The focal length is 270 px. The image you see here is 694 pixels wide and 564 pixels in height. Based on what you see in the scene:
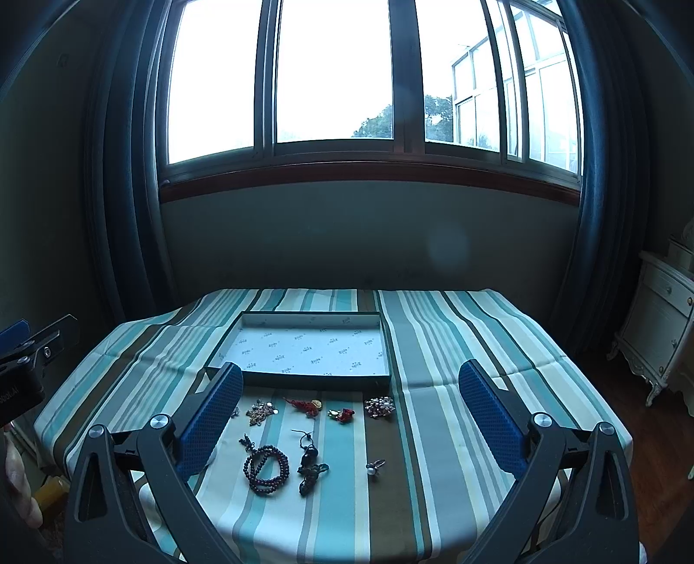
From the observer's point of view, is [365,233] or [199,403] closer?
[199,403]

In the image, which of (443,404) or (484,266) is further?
(484,266)

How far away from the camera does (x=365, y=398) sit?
406 mm

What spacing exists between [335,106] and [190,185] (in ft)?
2.218

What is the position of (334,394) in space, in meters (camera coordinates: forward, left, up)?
(0.413, 0.026, -0.169)

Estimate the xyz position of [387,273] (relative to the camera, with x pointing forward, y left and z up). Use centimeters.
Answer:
(103.8, -15.0, 7.2)

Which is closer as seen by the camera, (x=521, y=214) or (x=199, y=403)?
(x=199, y=403)

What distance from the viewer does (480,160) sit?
94.2cm

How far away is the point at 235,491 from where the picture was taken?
0.241m

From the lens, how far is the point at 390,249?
3.279ft

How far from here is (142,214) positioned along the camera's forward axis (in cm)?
78.4

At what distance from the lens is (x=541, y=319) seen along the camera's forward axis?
1.149m

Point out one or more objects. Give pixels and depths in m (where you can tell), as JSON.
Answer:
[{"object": "striped teal cloth", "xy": [456, 347], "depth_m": 0.516}, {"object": "pearl ring", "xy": [374, 467]}, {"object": "white cabinet", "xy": [659, 321]}, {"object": "dark bead bracelet", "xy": [266, 467]}, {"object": "sparkly brooch", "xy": [380, 406], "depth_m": 0.373}, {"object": "black pendant", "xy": [309, 467], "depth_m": 0.287}]

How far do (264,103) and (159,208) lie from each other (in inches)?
24.15

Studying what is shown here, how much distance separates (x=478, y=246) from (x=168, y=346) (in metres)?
1.113

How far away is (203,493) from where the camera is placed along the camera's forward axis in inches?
8.94

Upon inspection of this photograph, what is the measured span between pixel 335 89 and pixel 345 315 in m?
0.935

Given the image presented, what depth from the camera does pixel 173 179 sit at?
89.1 centimetres
